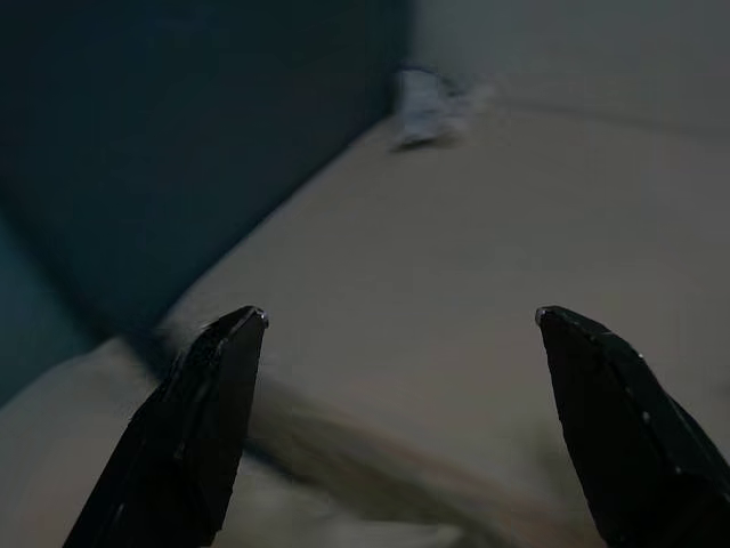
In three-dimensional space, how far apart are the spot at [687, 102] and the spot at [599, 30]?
Estimated: 20.8 cm.
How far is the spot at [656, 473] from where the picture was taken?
The spot at [656, 473] sits about 6.8 cm away.
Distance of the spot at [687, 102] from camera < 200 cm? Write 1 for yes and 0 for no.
1
